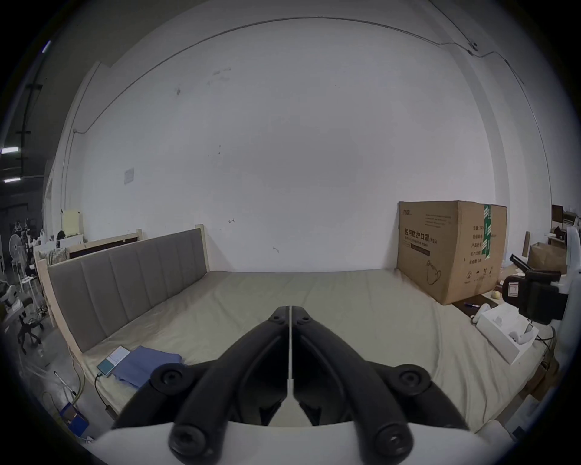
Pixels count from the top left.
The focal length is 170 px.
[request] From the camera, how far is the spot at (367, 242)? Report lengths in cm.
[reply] 117.2
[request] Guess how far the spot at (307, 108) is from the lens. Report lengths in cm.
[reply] 108.1
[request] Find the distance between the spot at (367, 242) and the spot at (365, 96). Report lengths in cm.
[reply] 116.7
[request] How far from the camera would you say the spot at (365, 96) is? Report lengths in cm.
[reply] 100.3
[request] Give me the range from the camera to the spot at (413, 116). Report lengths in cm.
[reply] 96.6
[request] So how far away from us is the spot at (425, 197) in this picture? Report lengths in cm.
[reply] 106.4
